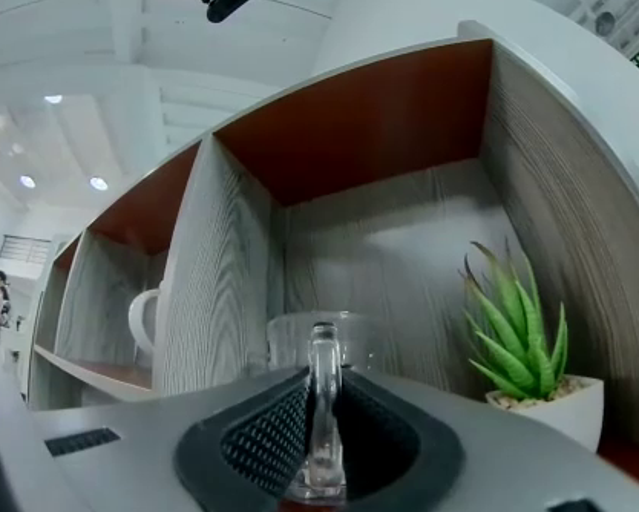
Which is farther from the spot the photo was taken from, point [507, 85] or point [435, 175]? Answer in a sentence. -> Point [435, 175] is deeper.
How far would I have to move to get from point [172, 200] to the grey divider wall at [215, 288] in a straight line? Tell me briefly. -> Approximately 6.9 in.
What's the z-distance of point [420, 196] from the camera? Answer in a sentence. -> That's 8.9 in.
